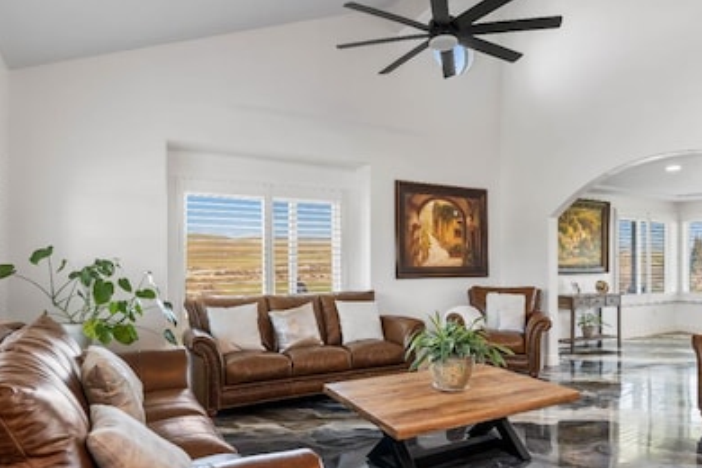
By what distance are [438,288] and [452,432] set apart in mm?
2539

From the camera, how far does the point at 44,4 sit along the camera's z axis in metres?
3.17

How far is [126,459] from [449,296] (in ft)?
15.9

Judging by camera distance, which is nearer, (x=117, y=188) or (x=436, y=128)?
(x=117, y=188)

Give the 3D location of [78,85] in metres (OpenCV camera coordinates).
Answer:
(-2.22, -1.20, 4.30)

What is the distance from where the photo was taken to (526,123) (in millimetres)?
5945

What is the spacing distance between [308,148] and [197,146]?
42.1 inches

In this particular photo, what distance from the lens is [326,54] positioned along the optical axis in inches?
208

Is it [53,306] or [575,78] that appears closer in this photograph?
[53,306]

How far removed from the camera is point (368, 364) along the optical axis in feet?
14.7

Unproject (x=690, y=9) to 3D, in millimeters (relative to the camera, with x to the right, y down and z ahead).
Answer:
(3021, -1977, 4465)

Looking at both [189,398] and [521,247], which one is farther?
[521,247]

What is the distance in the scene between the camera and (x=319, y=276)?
541 cm

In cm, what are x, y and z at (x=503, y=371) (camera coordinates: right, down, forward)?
(103, 94, 331)

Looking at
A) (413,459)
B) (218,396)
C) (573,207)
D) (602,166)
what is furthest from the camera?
(573,207)

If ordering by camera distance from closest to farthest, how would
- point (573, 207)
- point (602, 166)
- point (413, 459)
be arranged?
point (413, 459) → point (602, 166) → point (573, 207)

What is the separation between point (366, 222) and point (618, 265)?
437 centimetres

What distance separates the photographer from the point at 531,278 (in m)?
5.79

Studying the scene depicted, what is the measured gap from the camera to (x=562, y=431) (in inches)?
135

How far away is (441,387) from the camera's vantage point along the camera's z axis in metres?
2.91

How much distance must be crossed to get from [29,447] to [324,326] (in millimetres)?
3654

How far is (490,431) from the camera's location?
3.26 m

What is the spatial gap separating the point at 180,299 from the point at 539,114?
4.38m
